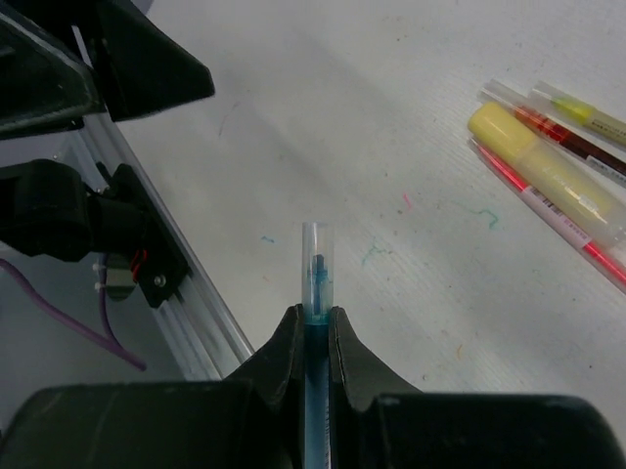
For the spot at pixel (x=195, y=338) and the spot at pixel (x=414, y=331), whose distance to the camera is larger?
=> the spot at pixel (x=195, y=338)
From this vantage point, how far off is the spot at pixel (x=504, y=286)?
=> 25.3 centimetres
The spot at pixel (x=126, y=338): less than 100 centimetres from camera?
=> yep
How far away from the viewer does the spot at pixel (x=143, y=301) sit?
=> 46.4 centimetres
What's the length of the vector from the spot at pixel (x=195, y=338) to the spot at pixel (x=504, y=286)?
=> 30.4 centimetres
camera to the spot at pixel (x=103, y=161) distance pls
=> 54.7 centimetres
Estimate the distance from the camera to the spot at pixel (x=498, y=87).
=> 26.7 centimetres
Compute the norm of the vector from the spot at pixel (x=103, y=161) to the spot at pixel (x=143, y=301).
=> 22.6 centimetres
